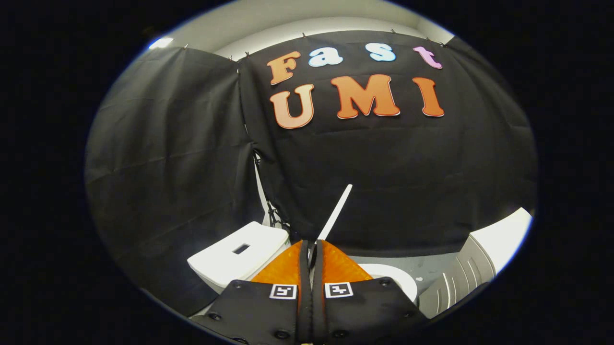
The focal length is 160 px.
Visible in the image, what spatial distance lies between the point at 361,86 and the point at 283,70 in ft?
2.186

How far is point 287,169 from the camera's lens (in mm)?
1280

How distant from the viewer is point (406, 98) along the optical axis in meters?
0.732

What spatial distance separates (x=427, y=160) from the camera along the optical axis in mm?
795

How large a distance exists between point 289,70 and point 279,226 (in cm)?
169.5

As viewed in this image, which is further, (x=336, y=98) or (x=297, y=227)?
(x=297, y=227)

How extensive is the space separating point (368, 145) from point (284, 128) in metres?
0.631

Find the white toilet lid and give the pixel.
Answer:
(337, 211)

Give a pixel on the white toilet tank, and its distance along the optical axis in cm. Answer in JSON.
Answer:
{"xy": [225, 263], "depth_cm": 34.2}

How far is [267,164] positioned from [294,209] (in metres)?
0.538

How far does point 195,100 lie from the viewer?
29.16 inches

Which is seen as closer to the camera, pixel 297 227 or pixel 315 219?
pixel 315 219

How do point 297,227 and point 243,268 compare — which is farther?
point 297,227

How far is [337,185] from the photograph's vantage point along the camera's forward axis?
3.619ft

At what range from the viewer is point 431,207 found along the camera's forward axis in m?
0.855

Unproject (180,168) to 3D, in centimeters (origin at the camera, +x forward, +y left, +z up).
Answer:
(66.6, 74.8, 6.8)

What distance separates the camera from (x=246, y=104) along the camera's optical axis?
1.172m

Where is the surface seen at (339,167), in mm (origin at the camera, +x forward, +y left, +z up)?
(1057, -193, 85)

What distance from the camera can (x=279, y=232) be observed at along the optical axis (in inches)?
23.18

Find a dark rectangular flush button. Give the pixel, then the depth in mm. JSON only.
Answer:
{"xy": [241, 248], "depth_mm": 432}

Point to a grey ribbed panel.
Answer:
[455, 280]
